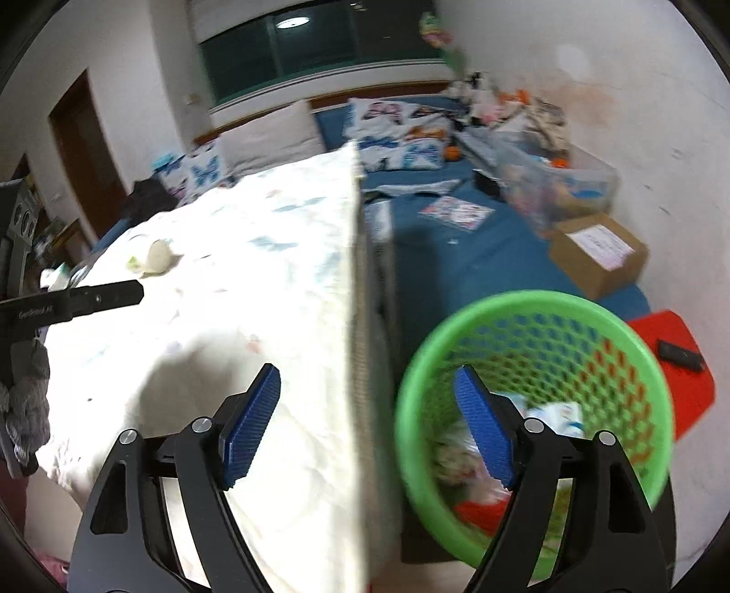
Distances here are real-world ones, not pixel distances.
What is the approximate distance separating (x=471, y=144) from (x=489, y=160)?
0.233 m

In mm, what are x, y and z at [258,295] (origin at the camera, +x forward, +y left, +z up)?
(275, 113, -2)

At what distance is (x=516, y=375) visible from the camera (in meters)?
0.324

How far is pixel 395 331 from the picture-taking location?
61.0cm

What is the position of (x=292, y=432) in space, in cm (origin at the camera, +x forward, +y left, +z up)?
(16.7, 5.0, -9.2)

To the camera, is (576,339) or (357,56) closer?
(576,339)

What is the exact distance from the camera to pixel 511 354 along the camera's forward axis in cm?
29.8

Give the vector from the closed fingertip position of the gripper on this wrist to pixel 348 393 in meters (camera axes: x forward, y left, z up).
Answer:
(0.055, 0.014, -0.032)

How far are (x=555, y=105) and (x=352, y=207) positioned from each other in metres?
1.036

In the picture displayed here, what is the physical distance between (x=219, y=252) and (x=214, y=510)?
38.5 cm

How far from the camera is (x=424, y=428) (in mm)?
215

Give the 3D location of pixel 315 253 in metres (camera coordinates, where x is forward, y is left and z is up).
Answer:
(0.309, 0.058, 0.046)

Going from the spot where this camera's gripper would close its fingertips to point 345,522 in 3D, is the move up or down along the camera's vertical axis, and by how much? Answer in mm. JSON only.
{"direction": "down", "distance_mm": 93}

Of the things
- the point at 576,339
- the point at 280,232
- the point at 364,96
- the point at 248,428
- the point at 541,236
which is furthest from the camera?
the point at 364,96

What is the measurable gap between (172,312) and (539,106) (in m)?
1.286

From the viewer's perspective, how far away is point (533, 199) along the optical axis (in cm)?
71.1

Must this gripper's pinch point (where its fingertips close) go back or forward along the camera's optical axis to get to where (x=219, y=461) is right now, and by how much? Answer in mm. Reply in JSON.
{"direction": "back", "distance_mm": 70}

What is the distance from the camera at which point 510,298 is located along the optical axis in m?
0.258

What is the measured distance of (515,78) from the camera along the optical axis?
2.981 ft

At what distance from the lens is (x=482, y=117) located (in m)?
1.123

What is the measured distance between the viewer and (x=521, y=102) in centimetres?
88.5

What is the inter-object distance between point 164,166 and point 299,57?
140.5cm

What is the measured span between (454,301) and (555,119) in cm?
84.7

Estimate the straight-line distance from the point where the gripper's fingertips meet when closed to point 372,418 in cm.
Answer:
7.7

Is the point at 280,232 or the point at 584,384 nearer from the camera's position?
the point at 584,384

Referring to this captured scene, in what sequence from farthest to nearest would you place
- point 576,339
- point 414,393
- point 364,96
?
1. point 364,96
2. point 576,339
3. point 414,393

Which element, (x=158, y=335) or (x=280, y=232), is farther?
(x=280, y=232)
